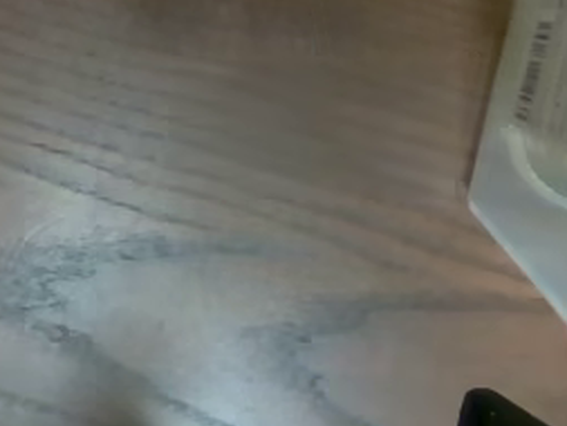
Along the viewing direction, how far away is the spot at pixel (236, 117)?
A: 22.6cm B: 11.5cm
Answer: A
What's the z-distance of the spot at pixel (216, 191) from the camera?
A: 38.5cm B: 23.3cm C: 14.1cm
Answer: B
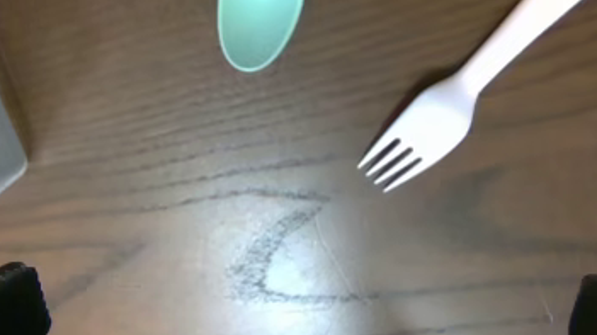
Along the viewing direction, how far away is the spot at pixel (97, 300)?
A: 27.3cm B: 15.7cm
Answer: A
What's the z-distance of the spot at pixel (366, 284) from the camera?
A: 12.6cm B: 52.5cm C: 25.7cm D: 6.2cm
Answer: C
